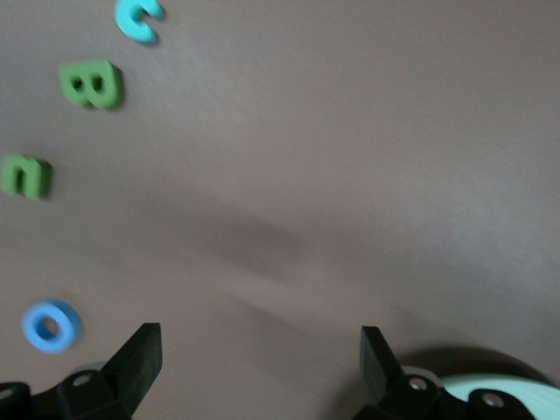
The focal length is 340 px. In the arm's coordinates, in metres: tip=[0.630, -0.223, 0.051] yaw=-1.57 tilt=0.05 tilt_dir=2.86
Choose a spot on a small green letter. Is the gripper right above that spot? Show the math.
Small green letter: at (26, 175)
Where the gripper would land: (268, 298)
Gap right in the image ≈ -0.146 m
Gap up in the image ≈ 0.082 m
Image right, in the arm's axes = (cos(yaw), sin(yaw)) = (cos(-1.57), sin(-1.57)) = (0.001, -1.000)
Image up, in the arm's axes = (-sin(yaw), cos(yaw)) = (1.000, 0.001)
Move = gap right * image right + gap up * image up = -0.146 * (0.001, -1.000) + 0.082 * (1.000, 0.001) = (0.082, 0.146) m
Target = tip + move = (0.630, -0.223) + (0.082, 0.146) = (0.712, -0.077) m
Length of the move = sqrt(0.082^2 + 0.146^2) = 0.167 m
Lined up (within 0.02 m)? 0.167 >= 0.02, so no
